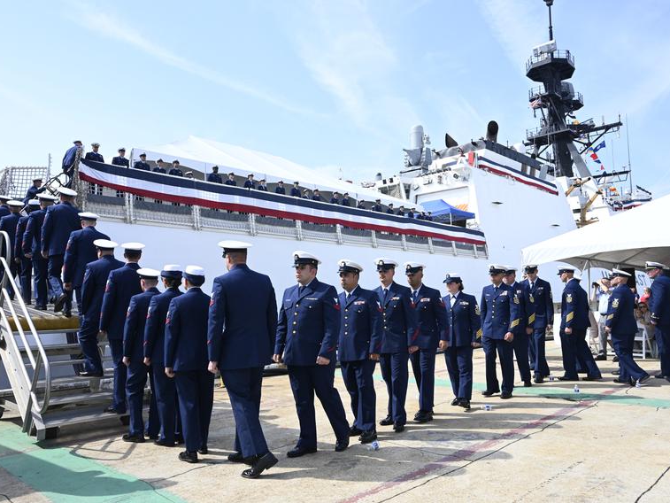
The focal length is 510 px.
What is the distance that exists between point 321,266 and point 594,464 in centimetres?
1262

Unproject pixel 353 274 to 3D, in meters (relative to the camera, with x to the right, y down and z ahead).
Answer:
(0.18, 0.23, 5.09)

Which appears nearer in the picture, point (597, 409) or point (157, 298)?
point (157, 298)

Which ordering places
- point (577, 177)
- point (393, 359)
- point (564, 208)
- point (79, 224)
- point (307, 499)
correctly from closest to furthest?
point (307, 499)
point (393, 359)
point (79, 224)
point (564, 208)
point (577, 177)

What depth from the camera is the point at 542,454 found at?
409 cm

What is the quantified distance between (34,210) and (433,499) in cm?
699

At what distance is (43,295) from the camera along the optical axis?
7267mm

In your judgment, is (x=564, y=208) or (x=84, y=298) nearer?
(x=84, y=298)

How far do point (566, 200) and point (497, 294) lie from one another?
28517 millimetres

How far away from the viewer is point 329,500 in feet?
10.5

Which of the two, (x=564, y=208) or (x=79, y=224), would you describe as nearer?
(x=79, y=224)

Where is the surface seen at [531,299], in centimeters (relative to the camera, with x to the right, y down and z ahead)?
(302, 74, 792)

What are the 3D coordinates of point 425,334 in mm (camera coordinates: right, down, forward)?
(1033, 949, 5874)

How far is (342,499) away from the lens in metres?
3.21

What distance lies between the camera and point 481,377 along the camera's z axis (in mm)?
8994

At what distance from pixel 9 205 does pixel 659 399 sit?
9.60 m

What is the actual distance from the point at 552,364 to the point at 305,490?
28.9ft

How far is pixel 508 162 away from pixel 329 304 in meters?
28.8

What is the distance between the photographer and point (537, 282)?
8871 mm

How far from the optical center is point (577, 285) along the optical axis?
328 inches

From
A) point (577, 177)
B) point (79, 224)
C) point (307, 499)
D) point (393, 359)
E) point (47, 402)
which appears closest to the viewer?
point (307, 499)

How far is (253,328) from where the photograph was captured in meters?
4.03

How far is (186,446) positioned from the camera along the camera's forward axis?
417cm
